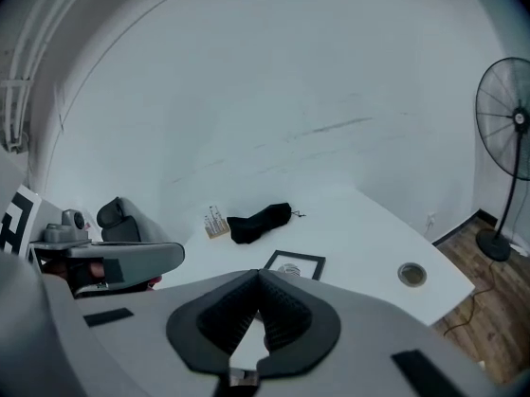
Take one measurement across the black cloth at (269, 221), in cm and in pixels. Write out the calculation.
True span: about 25.5 cm
Edge pixels: (231, 232), (290, 215)
Span in pixels = sqrt((290 - 231)^2 + (232 - 215)^2) = 61 px
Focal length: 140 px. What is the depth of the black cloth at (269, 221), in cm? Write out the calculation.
Distance = focal length * true span / span in pixels = 140 * 25.5 / 61 = 58.5 cm
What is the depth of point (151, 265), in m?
0.100
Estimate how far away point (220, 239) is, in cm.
63.6
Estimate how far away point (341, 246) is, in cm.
36.5
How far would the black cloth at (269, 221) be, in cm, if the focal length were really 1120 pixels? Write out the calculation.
Distance = focal length * true span / span in pixels = 1120 * 25.5 / 61 = 468.2 cm
